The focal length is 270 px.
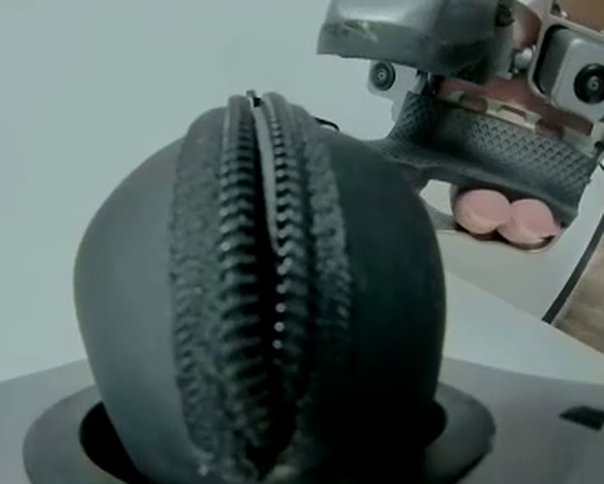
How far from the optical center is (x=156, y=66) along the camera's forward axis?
0.48 meters

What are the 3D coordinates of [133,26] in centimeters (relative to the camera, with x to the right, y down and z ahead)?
(-38.3, -50.1, 44.5)

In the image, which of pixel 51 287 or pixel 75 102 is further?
pixel 51 287

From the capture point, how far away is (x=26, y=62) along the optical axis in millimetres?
396

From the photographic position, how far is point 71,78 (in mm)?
442

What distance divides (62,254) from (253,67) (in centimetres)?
65.5

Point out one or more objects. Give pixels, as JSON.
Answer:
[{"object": "black glasses case", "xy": [262, 289]}]

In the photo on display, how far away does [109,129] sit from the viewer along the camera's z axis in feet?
1.62

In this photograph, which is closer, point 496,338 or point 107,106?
point 496,338

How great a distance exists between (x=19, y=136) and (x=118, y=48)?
0.35 meters

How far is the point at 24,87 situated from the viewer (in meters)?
0.41

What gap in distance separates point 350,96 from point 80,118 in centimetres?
64.6

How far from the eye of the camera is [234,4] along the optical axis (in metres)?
0.48

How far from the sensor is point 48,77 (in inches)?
16.70

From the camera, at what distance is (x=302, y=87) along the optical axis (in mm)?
561

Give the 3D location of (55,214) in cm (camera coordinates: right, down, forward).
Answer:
(-59.8, -5.2, 50.9)

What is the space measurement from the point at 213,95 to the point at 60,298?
65.3cm

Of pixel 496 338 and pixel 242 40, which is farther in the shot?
pixel 242 40
